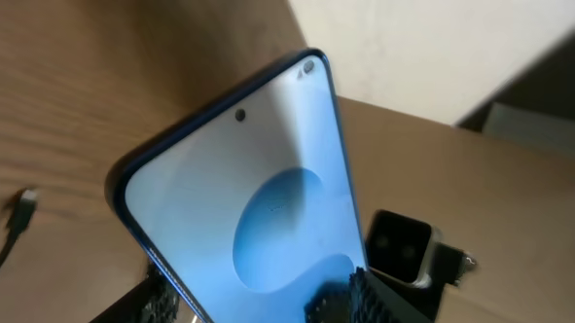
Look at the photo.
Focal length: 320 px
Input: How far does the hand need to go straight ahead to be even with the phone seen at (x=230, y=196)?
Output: 0.5 centimetres.
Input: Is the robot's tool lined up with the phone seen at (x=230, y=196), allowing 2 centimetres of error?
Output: No.
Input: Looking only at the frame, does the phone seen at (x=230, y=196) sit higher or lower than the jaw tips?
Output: Higher.
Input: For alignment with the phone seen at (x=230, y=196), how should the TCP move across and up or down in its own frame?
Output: 0.9 centimetres left and 2.9 centimetres up.
